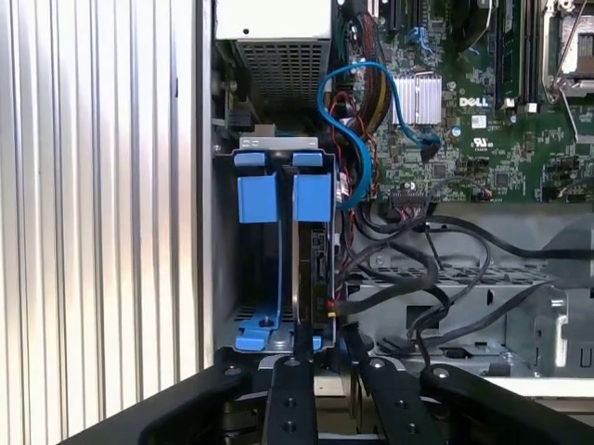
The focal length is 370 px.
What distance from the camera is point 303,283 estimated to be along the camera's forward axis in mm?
213

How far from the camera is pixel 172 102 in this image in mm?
358

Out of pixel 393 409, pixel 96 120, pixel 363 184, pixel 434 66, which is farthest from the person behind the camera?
pixel 96 120

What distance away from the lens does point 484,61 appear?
333 millimetres

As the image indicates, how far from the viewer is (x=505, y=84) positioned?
1.056 feet

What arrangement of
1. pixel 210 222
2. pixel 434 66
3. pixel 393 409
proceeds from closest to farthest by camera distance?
pixel 393 409 → pixel 210 222 → pixel 434 66

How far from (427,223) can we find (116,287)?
1.013 feet

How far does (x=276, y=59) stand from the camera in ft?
0.719

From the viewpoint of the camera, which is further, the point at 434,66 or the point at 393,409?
the point at 434,66

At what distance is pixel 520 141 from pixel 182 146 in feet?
1.050

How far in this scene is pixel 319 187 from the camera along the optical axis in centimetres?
20.6

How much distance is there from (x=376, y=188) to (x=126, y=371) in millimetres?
305

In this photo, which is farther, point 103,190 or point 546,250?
point 103,190

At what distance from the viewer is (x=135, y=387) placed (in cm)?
36.7

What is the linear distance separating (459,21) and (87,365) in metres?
0.465

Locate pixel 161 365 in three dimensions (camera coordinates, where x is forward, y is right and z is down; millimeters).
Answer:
(367, -135, 139)

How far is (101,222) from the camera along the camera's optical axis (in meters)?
0.362

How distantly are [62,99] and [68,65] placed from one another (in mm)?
34

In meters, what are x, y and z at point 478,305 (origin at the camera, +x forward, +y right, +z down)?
(0.263, 0.131, 0.056)

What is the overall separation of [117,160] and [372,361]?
33.6cm

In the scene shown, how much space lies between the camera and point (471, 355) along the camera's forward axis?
9.72 inches

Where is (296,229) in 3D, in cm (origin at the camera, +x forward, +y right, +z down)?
(21.2, 0.0, 0.1)

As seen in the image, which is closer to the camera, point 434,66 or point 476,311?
point 476,311
